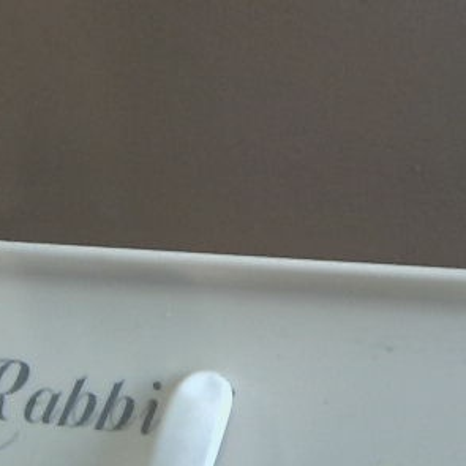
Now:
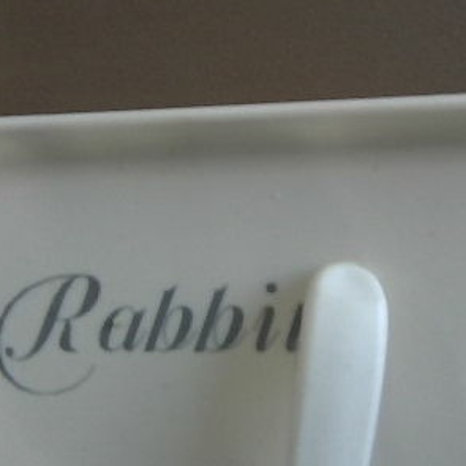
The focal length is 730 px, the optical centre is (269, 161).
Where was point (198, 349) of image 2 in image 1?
[97, 427]
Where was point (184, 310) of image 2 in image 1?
[90, 396]
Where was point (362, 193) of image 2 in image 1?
[230, 321]
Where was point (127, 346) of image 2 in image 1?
[44, 420]
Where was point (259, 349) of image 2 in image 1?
[143, 432]
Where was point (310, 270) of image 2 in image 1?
[183, 375]
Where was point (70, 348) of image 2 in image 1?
[1, 417]
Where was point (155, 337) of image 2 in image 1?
[66, 414]
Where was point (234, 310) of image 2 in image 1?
[128, 400]
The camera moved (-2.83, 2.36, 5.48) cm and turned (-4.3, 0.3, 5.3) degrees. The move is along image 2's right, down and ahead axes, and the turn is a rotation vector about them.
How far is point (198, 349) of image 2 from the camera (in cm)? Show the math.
Match in image 1: (97, 427)
Lens distortion: small
Corrected for the turn = (97, 427) rotated by (4.3, -0.3, -5.3) degrees = (119, 381)
Parallax in x = 119 - 198 = -79 px
Pixels from centre = 119 - 269 = -150 px
Depth = (focal length * move right - pixels from centre * move ahead) / parallax = (730 * (-2.83) - (-150) * 5.48) / (-79) = (-2065.9 - (-822)) / (-79) = -1243.9 / (-79) = 15.7 cm
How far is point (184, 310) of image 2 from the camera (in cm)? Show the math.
Match in image 1: (90, 396)
Lens distortion: small
Corrected for the turn = (90, 396) rotated by (4.3, -0.3, -5.3) degrees = (109, 352)
Parallax in x = 109 - 184 = -75 px
Pixels from centre = 109 - 269 = -160 px
Depth = (focal length * move right - pixels from centre * move ahead) / parallax = (730 * (-2.83) - (-160) * 5.48) / (-75) = (-2065.9 - (-876.8)) / (-75) = -1189.1 / (-75) = 15.9 cm
